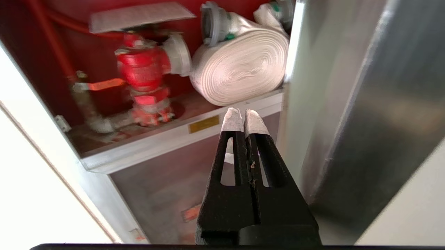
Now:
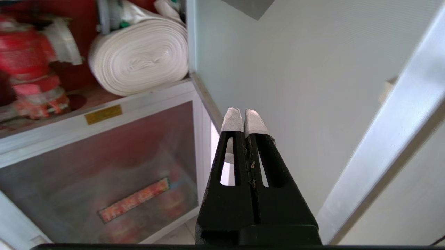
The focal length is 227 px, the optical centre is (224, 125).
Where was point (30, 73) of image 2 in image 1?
[149, 86]
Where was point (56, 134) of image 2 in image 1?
[163, 141]
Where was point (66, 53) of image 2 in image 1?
[180, 66]
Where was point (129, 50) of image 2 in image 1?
[231, 62]
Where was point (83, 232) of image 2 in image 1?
[168, 229]
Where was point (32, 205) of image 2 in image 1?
[136, 202]
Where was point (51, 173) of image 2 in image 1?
[154, 176]
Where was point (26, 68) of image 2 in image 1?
[148, 82]
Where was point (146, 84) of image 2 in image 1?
[241, 94]
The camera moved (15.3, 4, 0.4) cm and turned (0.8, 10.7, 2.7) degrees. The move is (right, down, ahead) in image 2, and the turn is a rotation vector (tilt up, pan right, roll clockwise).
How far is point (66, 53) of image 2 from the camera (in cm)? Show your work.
In image 1: (180, 66)
Lens distortion: small
Corrected for the turn = (180, 66) rotated by (-0.8, -10.7, -2.7) degrees = (131, 69)
Shift in x = 131 - 66 = 65 px
Pixels from centre = 131 - 224 = -93 px
Depth = (focal length · move right - pixels from centre · move ahead) / shift = (227 · 15.3 - (-93) · 0.4) / 65 = (3473.1 - (-37.2)) / 65 = 3510.3 / 65 = 54.0 cm
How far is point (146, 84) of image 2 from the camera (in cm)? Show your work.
In image 1: (241, 94)
Lens distortion: small
Corrected for the turn = (241, 94) rotated by (-0.8, -10.7, -2.7) degrees = (197, 97)
Shift in x = 197 - 146 = 51 px
Pixels from centre = 197 - 224 = -27 px
Depth = (focal length · move right - pixels from centre · move ahead) / shift = (227 · 15.3 - (-27) · 0.4) / 51 = (3473.1 - (-10.8)) / 51 = 3483.9 / 51 = 68.3 cm
